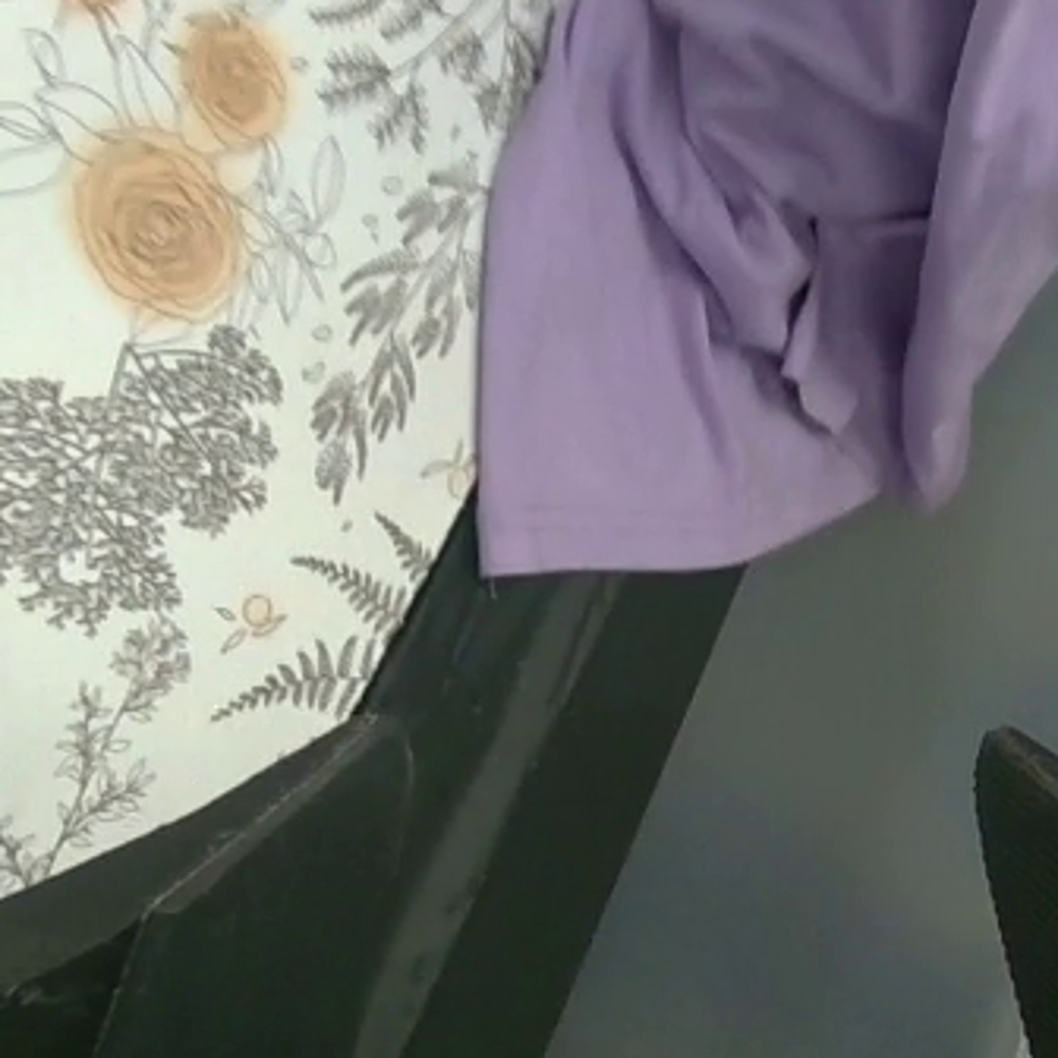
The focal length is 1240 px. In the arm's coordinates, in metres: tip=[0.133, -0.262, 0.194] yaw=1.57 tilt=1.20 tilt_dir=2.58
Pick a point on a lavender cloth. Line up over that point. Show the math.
Lavender cloth: pixel (832, 114)
Where the gripper would land: (14, 697)
Error right in the image: about 0.209 m
Error up in the image: about 0.176 m
Image right, in the arm's axes = (cos(yaw), sin(yaw)) = (cos(1.57), sin(1.57)) = (0.001, 1.000)
Image up, in the arm's axes = (-sin(yaw), cos(yaw)) = (-1.000, 0.001)
Move = error right * image right + error up * image up = 0.209 * (0.001, 1.000) + 0.176 * (-1.000, 0.001) = (-0.176, 0.209) m
Target = tip + move = (0.133, -0.262) + (-0.176, 0.209) = (-0.043, -0.053) m
Length of the move = sqrt((-0.176)^2 + 0.209^2) = 0.273 m
Lined up already (within 0.02 m)? 0.273 >= 0.02, so no
